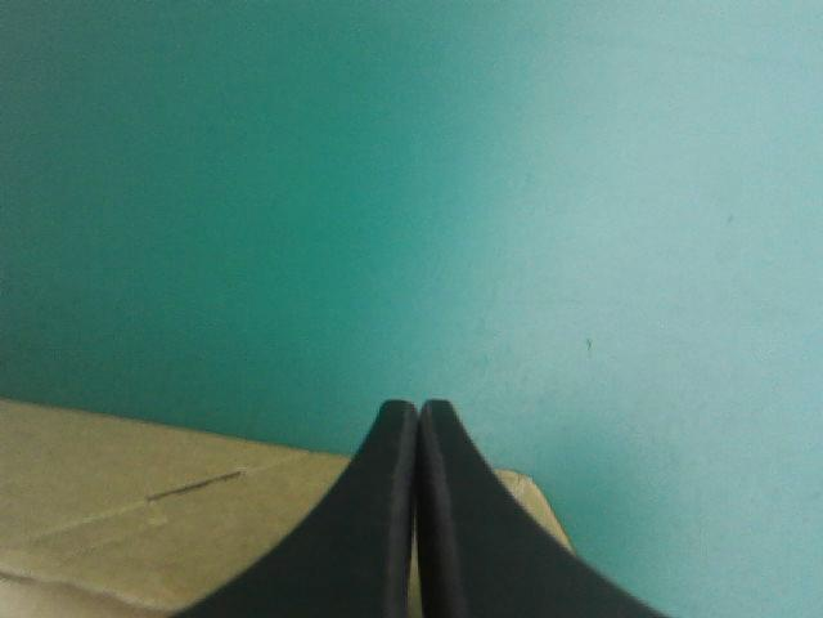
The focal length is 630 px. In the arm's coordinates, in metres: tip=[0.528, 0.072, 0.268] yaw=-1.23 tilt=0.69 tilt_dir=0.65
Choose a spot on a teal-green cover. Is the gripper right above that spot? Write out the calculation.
Teal-green cover: at (540, 193)
Going straight down, the gripper lands at: (504, 460)
Gap right in the image ≈ 0.021 m
Gap up in the image ≈ 0.126 m
Image right, in the arm's axes = (cos(yaw), sin(yaw)) = (cos(-1.23), sin(-1.23)) = (0.334, -0.942)
Image up, in the arm's axes = (-sin(yaw), cos(yaw)) = (0.942, 0.334)
Move = gap right × image right + gap up × image up = 0.021 × (0.334, -0.942) + 0.126 × (0.942, 0.334) = (0.126, 0.022) m
New position = tip + move = (0.528, 0.072) + (0.126, 0.022) = (0.654, 0.094) m
Distance to move = √(0.126² + 0.022²) = 0.128 m
Lined up (within 0.02 m)? 0.128 ≥ 0.02, so no
